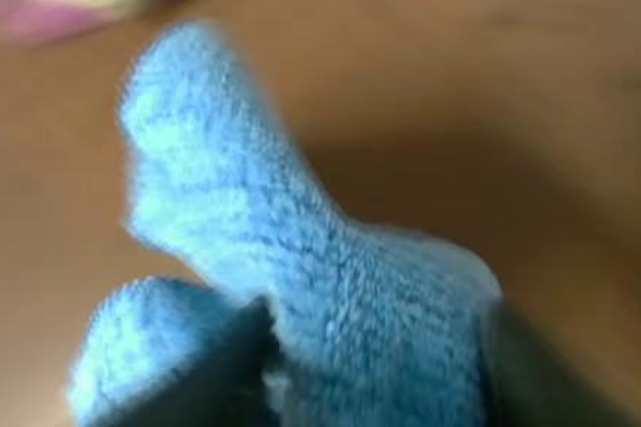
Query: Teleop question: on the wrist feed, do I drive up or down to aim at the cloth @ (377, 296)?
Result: up
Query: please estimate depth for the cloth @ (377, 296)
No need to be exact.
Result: 9 cm
